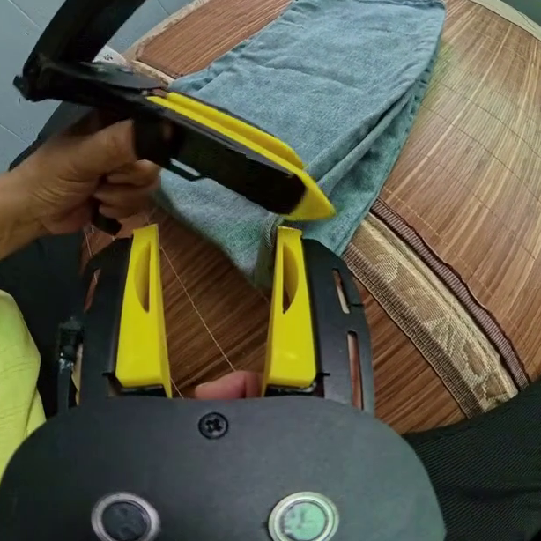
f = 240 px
<question>How far does pixel <316, 108> lie from the point of view of this shot, in cm?</question>
<answer>21.1</answer>
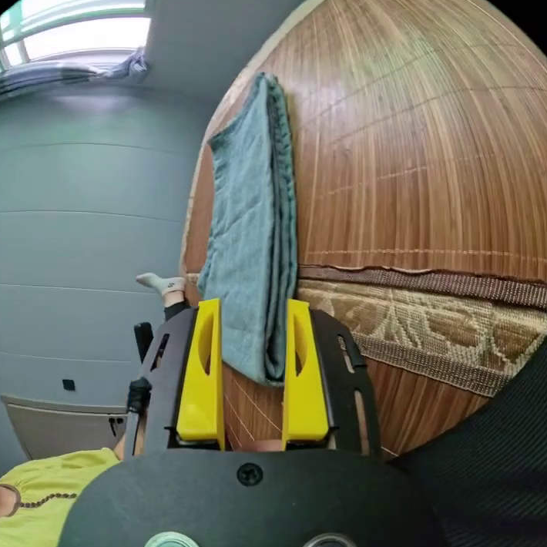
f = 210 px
<question>How far does pixel <153, 397> lie from the point of view of this shot, in cm?</question>
<answer>5.8</answer>
